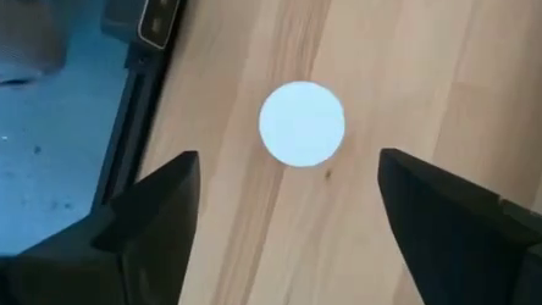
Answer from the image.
How far is the fingertip position from the round white cap at [302, 125]? (Unit: millimeters)
Distance from the claw tips to the round white cap at [302, 125] is estimated at 100 mm.
